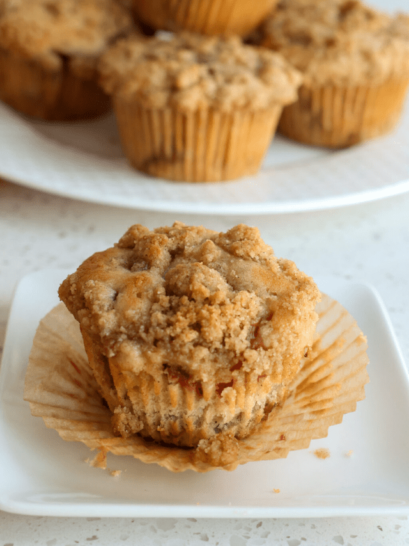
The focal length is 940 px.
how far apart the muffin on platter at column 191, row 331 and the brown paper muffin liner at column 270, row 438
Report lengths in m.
0.045 metres.
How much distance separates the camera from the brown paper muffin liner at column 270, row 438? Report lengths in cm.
28.6 centimetres.
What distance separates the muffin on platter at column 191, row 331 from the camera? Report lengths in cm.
26.7 centimetres.
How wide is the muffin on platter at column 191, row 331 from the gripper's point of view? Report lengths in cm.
7.3 centimetres.
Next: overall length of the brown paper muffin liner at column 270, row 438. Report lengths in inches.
4.2 inches.
